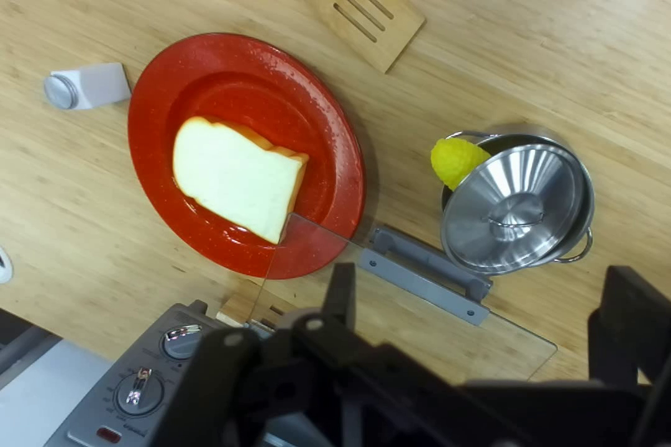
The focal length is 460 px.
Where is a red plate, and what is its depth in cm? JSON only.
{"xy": [336, 155], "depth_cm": 43.6}
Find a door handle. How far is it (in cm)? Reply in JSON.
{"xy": [423, 279], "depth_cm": 42.1}
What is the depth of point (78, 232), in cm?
59.2
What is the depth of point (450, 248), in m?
0.37
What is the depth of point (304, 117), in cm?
43.8
